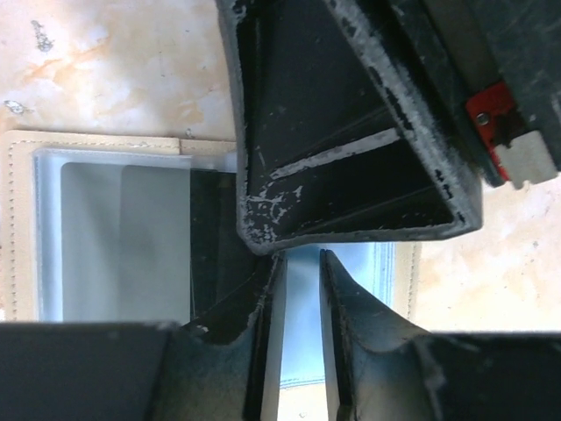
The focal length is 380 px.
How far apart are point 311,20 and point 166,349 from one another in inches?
2.69

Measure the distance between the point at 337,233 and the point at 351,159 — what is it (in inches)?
0.82

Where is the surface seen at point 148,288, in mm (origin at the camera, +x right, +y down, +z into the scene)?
(-49, 29, 144)

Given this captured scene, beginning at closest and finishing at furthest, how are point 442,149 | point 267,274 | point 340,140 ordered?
point 442,149
point 340,140
point 267,274

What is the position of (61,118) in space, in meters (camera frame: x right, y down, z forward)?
(-0.077, -0.032, 0.138)

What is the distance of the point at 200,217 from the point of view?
14.5 cm

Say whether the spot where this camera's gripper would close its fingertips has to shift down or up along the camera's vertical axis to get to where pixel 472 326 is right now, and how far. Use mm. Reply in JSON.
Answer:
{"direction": "down", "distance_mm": 38}

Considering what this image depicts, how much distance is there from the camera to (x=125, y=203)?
141mm

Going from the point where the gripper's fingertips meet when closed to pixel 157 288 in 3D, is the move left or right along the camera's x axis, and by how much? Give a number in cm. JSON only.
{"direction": "left", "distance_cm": 5.5}

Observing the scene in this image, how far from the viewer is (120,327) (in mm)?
35

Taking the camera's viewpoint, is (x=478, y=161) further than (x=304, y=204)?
No

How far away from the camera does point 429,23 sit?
63 mm

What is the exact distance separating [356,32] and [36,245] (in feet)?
0.436

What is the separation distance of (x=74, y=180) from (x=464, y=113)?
12.9cm

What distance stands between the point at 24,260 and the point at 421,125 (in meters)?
0.141

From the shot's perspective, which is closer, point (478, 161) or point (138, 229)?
point (478, 161)

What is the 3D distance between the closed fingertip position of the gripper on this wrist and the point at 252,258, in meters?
0.019

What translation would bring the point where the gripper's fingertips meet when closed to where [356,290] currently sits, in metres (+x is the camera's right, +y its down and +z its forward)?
(0.012, 0.002, -0.049)

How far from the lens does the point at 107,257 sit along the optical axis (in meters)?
0.142

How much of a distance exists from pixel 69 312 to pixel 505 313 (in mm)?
197

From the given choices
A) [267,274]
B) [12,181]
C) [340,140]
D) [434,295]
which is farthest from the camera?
[434,295]

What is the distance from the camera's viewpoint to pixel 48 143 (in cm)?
13.7

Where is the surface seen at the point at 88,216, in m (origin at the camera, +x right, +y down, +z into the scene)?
(-0.069, 0.002, 0.140)

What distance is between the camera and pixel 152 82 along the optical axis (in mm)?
142

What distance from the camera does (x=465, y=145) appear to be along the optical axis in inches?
2.81

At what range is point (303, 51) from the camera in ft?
0.264

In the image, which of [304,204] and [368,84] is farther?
[304,204]
